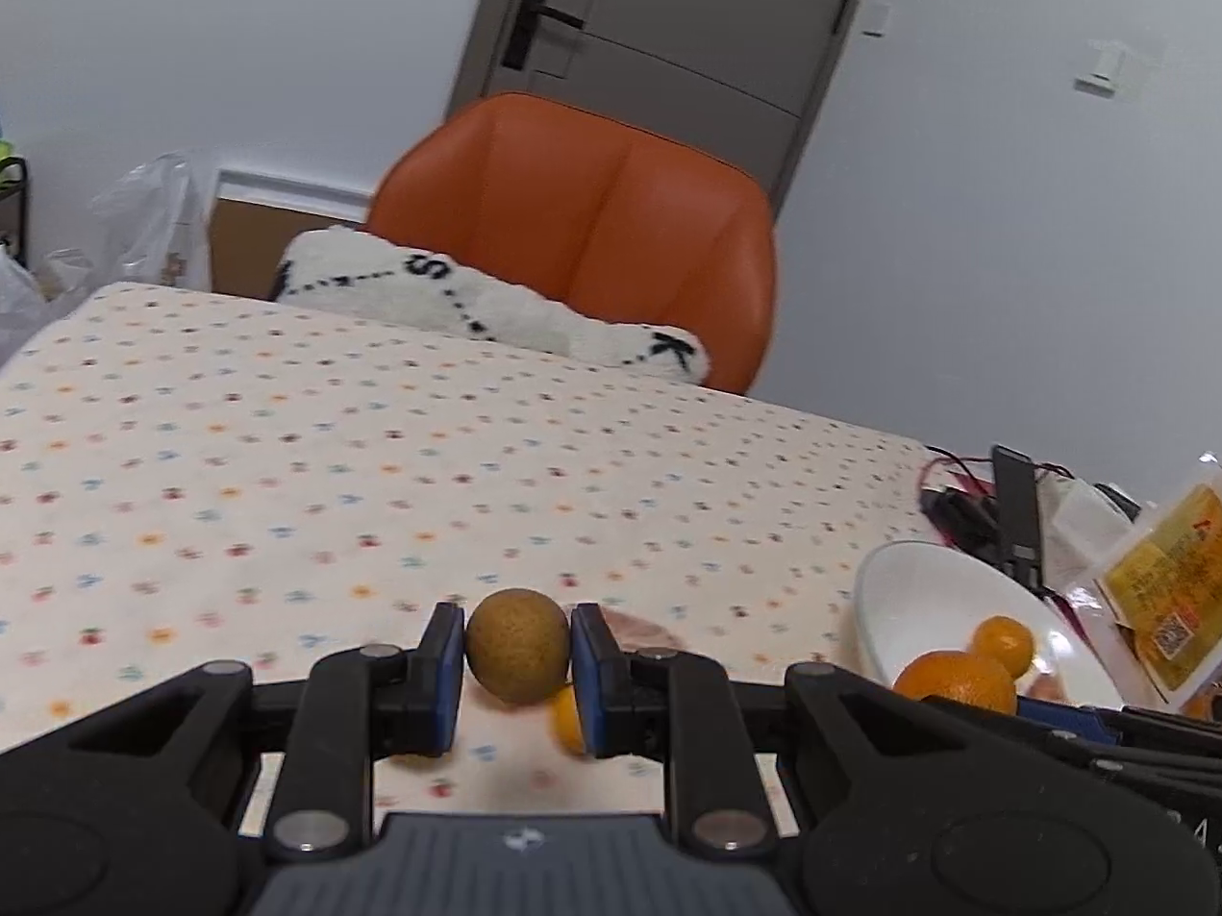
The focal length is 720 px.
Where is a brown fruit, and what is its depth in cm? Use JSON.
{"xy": [515, 634], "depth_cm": 14.3}
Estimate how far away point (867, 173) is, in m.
1.40
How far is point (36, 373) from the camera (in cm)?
31.8
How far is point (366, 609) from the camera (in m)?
0.27
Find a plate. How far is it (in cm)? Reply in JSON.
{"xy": [921, 596], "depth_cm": 34.9}
